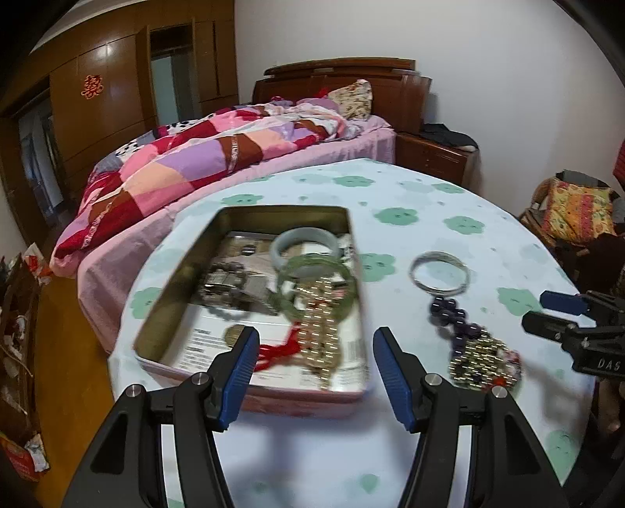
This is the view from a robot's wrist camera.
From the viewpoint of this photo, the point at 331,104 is 1430 mm away.
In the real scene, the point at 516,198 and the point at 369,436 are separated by 2005 mm, point to point.
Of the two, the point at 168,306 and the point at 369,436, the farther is the point at 168,306.
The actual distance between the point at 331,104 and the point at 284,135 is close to 700 mm.
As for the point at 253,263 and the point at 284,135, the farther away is the point at 284,135.
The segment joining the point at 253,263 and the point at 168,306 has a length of 106 mm.
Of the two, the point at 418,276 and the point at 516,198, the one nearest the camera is the point at 418,276.
